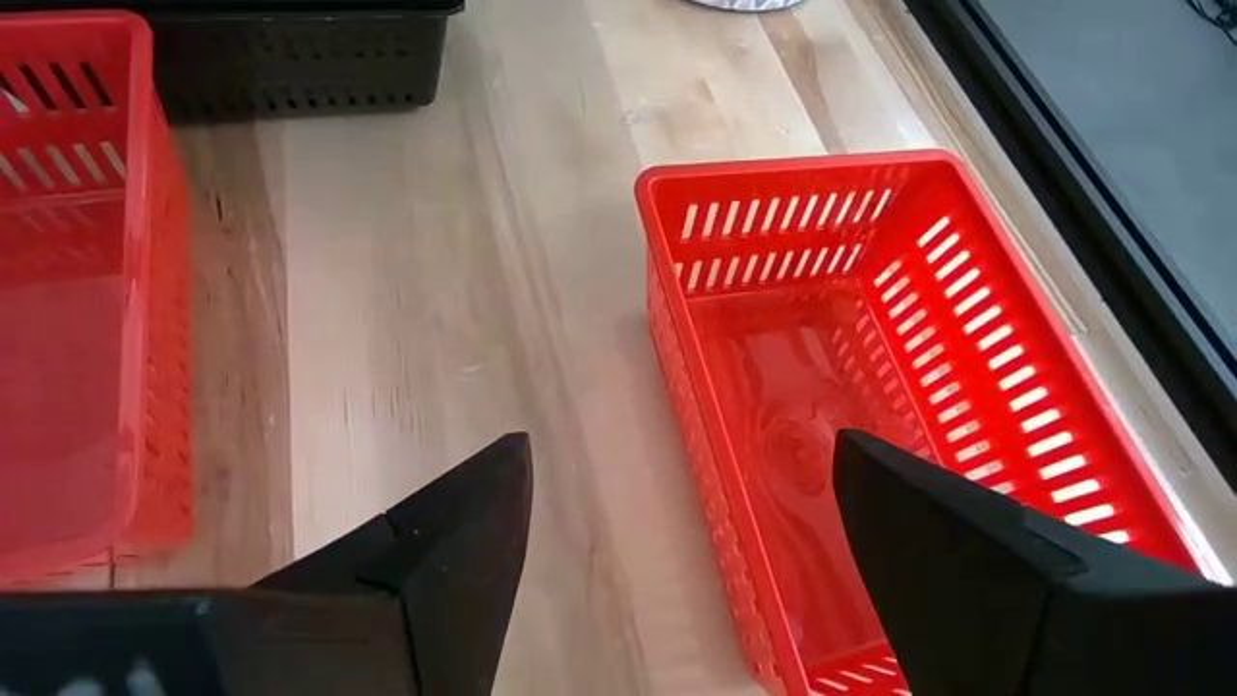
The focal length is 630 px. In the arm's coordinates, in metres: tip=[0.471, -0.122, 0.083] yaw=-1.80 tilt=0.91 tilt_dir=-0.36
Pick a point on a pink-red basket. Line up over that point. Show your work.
Pink-red basket: at (909, 387)
Where the gripper would land: (618, 564)
Error right in the picture ≈ 0.105 m
Error up in the picture ≈ 0.066 m
Picture right, in the arm's axes = (cos(yaw), sin(yaw)) = (cos(-1.80), sin(-1.80)) = (-0.227, -0.974)
Picture up, in the arm's axes = (-sin(yaw), cos(yaw)) = (0.974, -0.227)
Move = error right × picture right + error up × picture up = 0.105 × (-0.227, -0.974) + 0.066 × (0.974, -0.227) = (0.040, -0.117) m
New position = tip + move = (0.471, -0.122) + (0.040, -0.117) = (0.511, -0.239) m
Distance to move = √(0.040² + (-0.117)²) = 0.124 m
Lined up before the move (within 0.02 m)? 0.124 ≥ 0.02, so no
